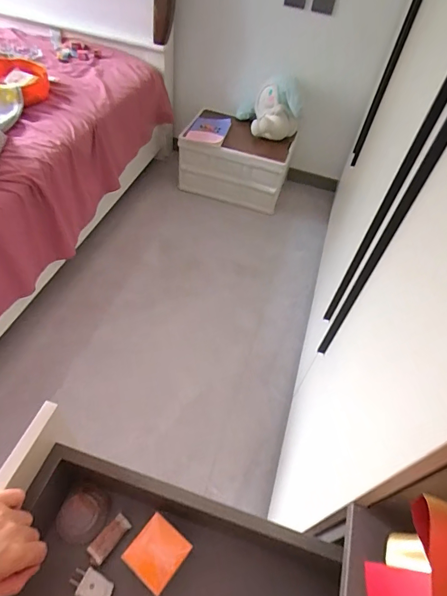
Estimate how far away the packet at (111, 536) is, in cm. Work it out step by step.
Edges: (126, 517), (90, 561)
Real size ~ 7.8 cm
Apparent size = sqrt((126 - 90)**2 + (561 - 517)**2) = 57 px
Focal length ~ 380 px
Distance from the camera = focal length * real size / apparent size = 380 * 7.8 / 57 = 52.0 cm
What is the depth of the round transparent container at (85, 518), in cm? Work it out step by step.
Edges: (97, 487), (68, 543)
Real size ~ 8.8 cm
Apparent size = sqrt((97 - 68)**2 + (543 - 487)**2) = 63 px
Distance from the camera = focal length * real size / apparent size = 380 * 8.8 / 63 = 53.1 cm
